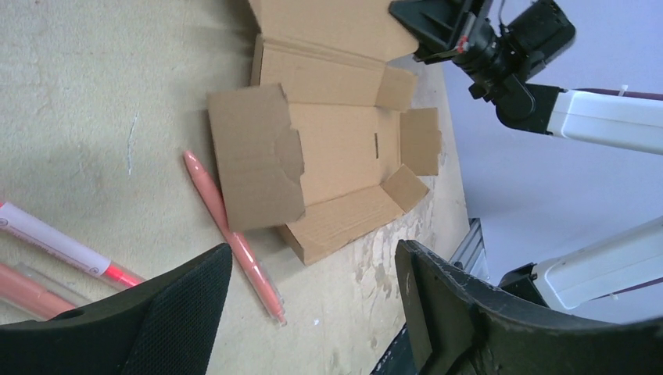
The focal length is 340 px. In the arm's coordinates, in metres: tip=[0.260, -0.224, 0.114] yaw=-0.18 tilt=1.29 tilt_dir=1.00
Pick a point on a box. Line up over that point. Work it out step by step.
Box: at (325, 144)
Spot straight below the gripper: (189, 253)
Gap right in the image ~ 0.129 m
Gap up in the image ~ 0.114 m
Image right, in the arm's axes = (cos(yaw), sin(yaw)) = (cos(-0.18), sin(-0.18)) = (0.984, -0.179)
Image up, in the arm's axes = (-sin(yaw), cos(yaw)) = (0.179, 0.984)
Move = gap right * image right + gap up * image up = 0.129 * (0.984, -0.179) + 0.114 * (0.179, 0.984) = (0.147, 0.089) m
Target = tip + move = (0.260, -0.224) + (0.147, 0.089) = (0.407, -0.135) m
Length of the move = sqrt(0.147**2 + 0.089**2) = 0.172 m
Lined up to begin with (within 0.02 m)? 0.172 >= 0.02, so no
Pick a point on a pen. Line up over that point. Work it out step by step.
Pen: at (210, 194)
Spot straight below the gripper: (189, 253)
Gap right in the image ~ 0.005 m
Gap up in the image ~ 0.038 m
Image right, in the arm's axes = (cos(yaw), sin(yaw)) = (cos(-0.18), sin(-0.18)) = (0.984, -0.179)
Image up, in the arm's axes = (-sin(yaw), cos(yaw)) = (0.179, 0.984)
Move = gap right * image right + gap up * image up = 0.005 * (0.984, -0.179) + 0.038 * (0.179, 0.984) = (0.012, 0.036) m
Target = tip + move = (0.260, -0.224) + (0.012, 0.036) = (0.272, -0.188) m
Length of the move = sqrt(0.012**2 + 0.036**2) = 0.038 m
Lined up to begin with (within 0.02 m)? 0.038 >= 0.02, so no
